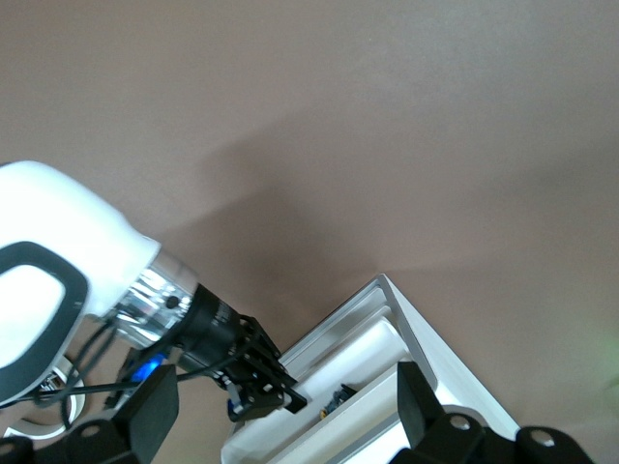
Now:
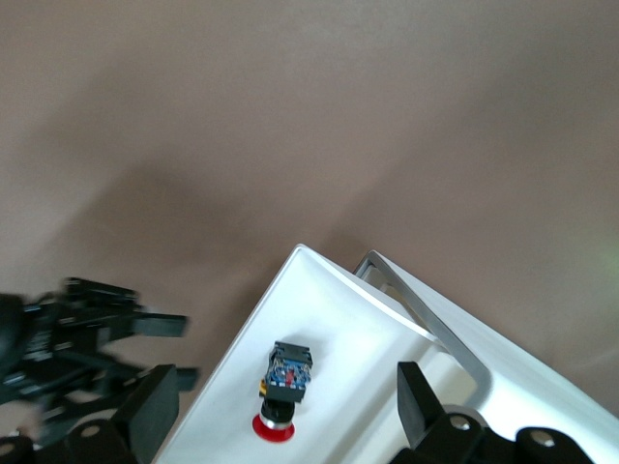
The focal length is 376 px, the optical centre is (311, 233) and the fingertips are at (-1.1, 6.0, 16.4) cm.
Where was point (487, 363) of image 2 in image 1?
[439, 375]
